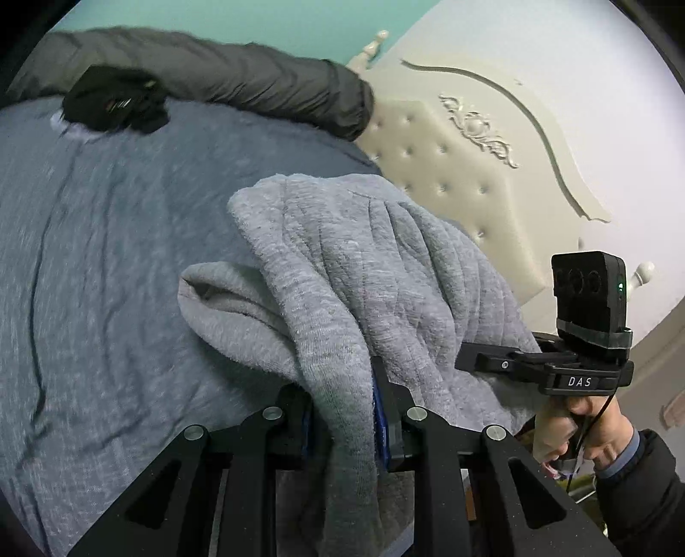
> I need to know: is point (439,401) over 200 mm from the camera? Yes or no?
no
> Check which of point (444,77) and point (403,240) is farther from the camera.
point (444,77)
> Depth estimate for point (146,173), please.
352 mm
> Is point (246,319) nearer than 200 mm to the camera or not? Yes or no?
yes
